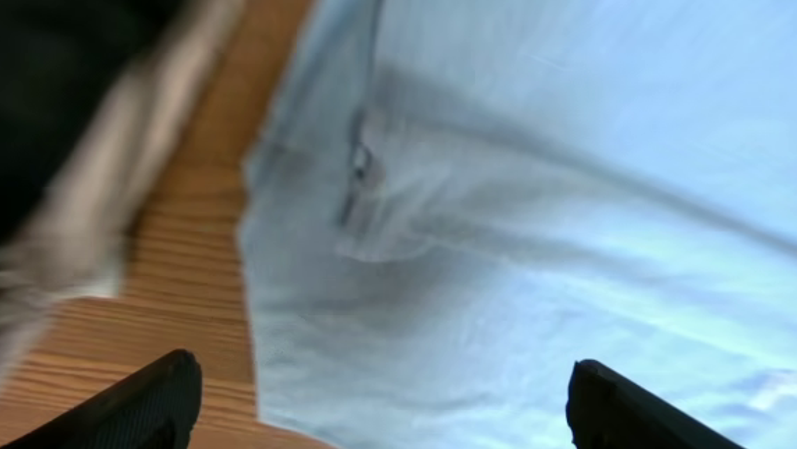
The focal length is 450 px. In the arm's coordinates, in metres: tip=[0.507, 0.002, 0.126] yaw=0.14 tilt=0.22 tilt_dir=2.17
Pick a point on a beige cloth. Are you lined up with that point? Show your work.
Beige cloth: pixel (59, 262)
Spot straight below the gripper: (411, 219)
Offset right in the image: about -0.114 m
Offset up in the image: about 0.002 m
Image right, in the arm's axes = (cos(yaw), sin(yaw)) = (cos(0.14), sin(0.14)) = (0.990, 0.140)
Image up, in the arm's axes = (-sin(yaw), cos(yaw)) = (-0.140, 0.990)
Move = offset right * image right + offset up * image up = -0.114 * (0.990, 0.140) + 0.002 * (-0.140, 0.990) = (-0.113, -0.014) m
Target = tip + move = (0.507, 0.002) + (-0.113, -0.014) = (0.394, -0.012) m
Distance to move = sqrt((-0.113)^2 + (-0.014)^2) = 0.114 m
Lined up (within 0.02 m)? 0.114 >= 0.02, so no
